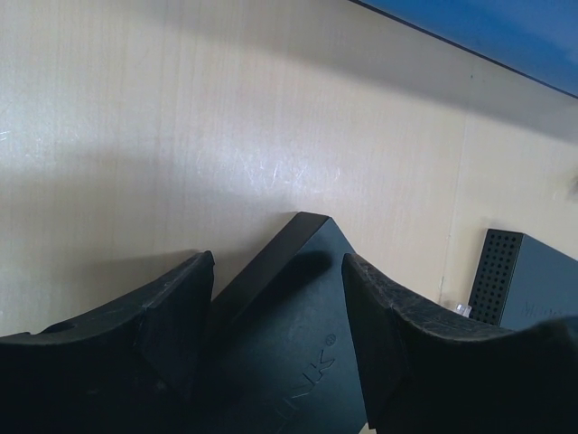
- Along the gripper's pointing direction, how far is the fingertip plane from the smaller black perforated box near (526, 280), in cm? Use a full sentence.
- Moving straight along its axis, the tool tip reaches the level of the smaller black perforated box near (526, 280) after 4.0 cm.
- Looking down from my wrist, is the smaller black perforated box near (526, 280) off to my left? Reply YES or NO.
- NO
